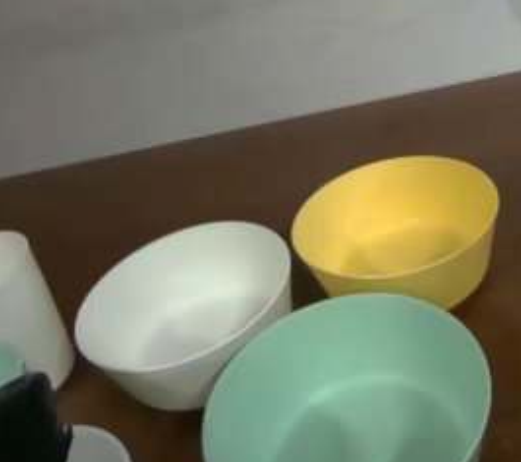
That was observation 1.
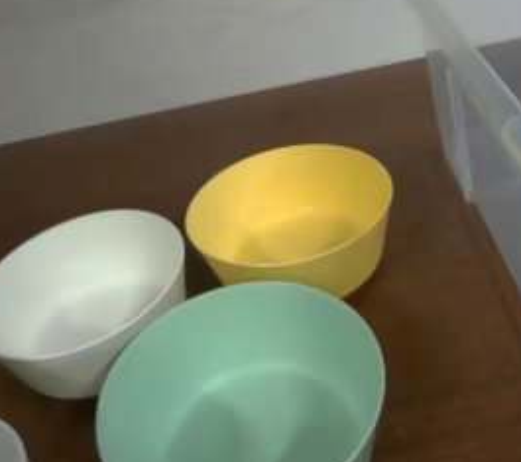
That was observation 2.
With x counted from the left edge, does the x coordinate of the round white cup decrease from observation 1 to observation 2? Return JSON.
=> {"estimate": "yes"}
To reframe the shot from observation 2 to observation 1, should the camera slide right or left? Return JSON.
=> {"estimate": "left"}
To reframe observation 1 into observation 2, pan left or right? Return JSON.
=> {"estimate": "right"}
